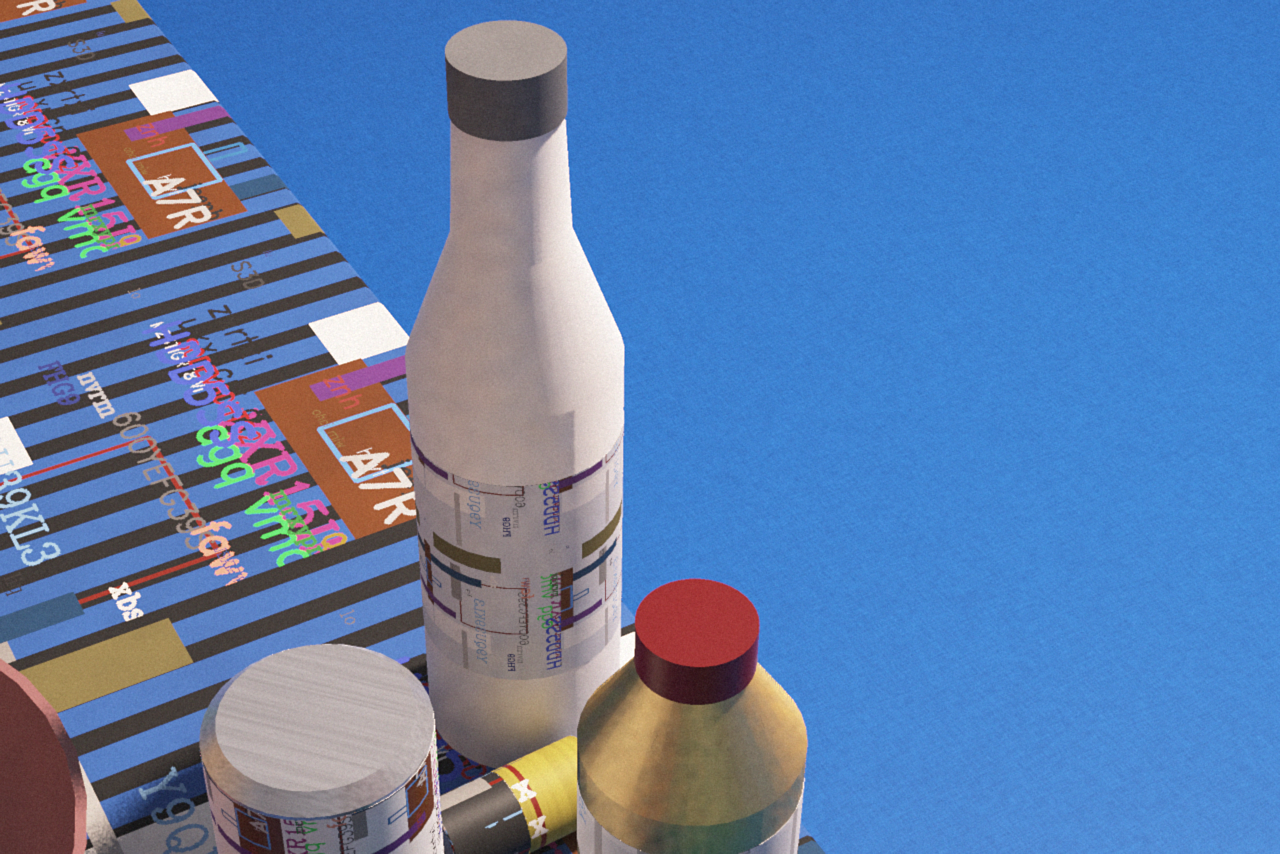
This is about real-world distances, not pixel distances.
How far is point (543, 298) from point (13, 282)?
0.367 meters

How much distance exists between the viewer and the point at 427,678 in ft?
2.180

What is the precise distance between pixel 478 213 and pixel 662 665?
0.409ft

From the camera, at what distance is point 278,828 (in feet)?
1.498

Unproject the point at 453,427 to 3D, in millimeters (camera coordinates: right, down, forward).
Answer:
(-50, 0, 555)

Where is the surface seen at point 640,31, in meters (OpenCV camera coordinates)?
(0.001, -0.480, 2.527)

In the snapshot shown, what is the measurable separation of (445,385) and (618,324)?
151.8cm

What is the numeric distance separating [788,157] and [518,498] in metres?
1.785

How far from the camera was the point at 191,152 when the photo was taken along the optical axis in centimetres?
90.5

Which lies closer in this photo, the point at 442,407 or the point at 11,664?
the point at 442,407

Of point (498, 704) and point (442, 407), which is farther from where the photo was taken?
point (498, 704)

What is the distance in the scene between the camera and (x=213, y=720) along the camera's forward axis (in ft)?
1.543

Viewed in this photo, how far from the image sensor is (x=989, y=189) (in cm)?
226.5

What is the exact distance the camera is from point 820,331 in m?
2.061

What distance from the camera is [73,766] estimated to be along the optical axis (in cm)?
56.1

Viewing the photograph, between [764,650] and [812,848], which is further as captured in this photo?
[764,650]

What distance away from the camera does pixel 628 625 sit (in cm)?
68.4

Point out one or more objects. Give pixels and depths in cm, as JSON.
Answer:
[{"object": "bottle", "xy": [691, 736], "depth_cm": 49.9}]
